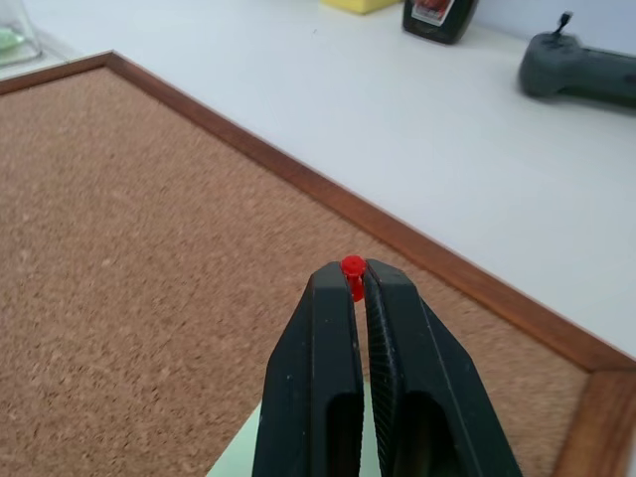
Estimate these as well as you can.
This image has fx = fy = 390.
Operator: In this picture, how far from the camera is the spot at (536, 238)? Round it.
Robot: 21 centimeters
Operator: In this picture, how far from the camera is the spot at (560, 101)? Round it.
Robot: 35 centimeters
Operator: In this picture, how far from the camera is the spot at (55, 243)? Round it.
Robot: 17 centimeters
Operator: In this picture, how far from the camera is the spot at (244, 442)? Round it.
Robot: 12 centimeters
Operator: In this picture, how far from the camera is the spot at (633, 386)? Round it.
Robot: 15 centimeters
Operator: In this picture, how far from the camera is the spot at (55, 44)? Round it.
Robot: 34 centimeters
